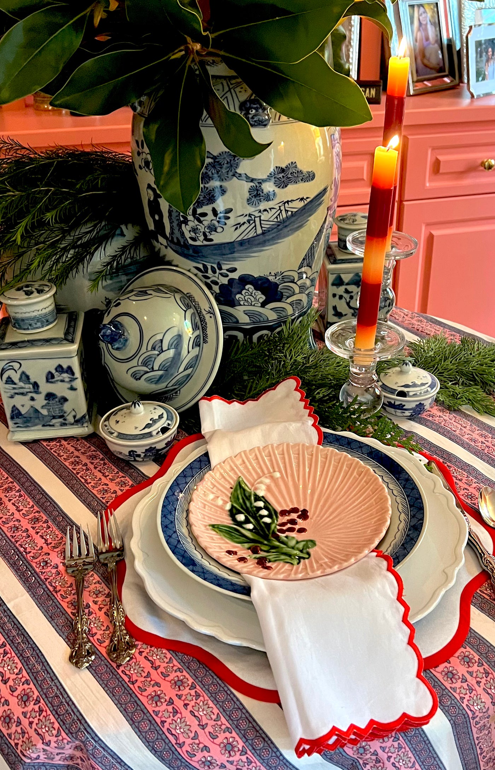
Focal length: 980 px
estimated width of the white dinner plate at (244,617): 29.1cm
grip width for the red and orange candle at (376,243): 2.1cm
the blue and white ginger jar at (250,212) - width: 22.0cm
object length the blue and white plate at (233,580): 25.2cm
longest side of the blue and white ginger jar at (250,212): 31.3cm
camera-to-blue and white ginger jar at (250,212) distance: 112.1cm
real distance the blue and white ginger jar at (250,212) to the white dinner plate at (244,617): 48.0cm
